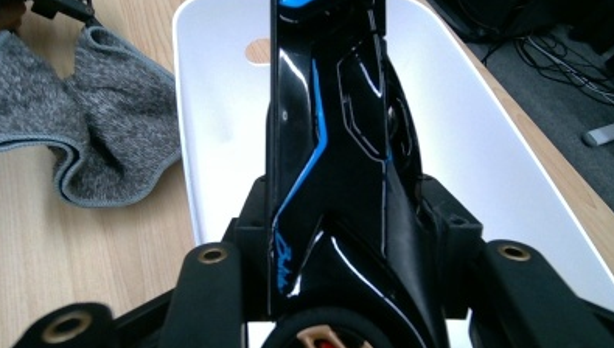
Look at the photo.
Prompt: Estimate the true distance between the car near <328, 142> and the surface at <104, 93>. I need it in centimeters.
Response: The distance is about 28.5 cm.

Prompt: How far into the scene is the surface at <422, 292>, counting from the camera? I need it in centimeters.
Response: About 6.9 cm from the camera.

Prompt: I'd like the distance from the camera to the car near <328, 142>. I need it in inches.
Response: That's 3.0 in.

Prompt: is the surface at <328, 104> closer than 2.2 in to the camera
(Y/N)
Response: N

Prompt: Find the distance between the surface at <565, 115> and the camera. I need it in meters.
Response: Around 1.590 m.

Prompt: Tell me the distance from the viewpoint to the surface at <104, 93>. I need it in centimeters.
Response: 29.1 cm.

